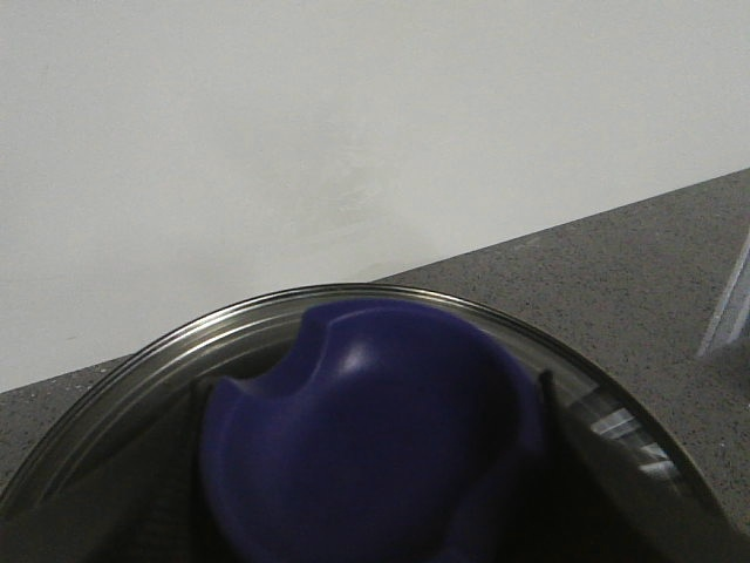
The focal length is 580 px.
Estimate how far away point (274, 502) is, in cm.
9.2
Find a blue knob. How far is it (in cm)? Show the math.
Position in the image: (387, 445)
Endpoints: (203, 431), (543, 431)
Apparent size = 543 - 203 = 340 px
Physical size ≈ 5.6 cm
Depth = focal length * physical size / apparent size = 580 * 5.6 / 340 = 9.6 cm
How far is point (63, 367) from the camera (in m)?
0.363
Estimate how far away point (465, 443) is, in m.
0.106
